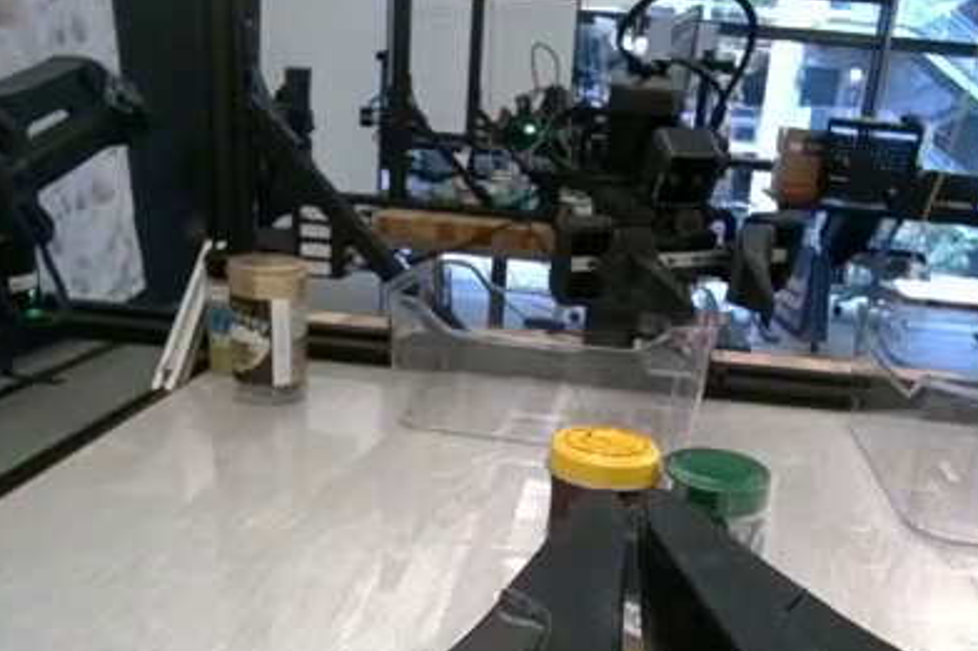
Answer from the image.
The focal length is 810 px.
[request] If grasping right here misses the green-lidded jar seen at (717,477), was the gripper too far to the right or left in the camera view?
[A] right [B] left
[reply] [B] left
[request] If this picture were projected onto a screen, which side would the green-lidded jar be on for the audience in front: left or right?
[A] right [B] left
[reply] [A] right
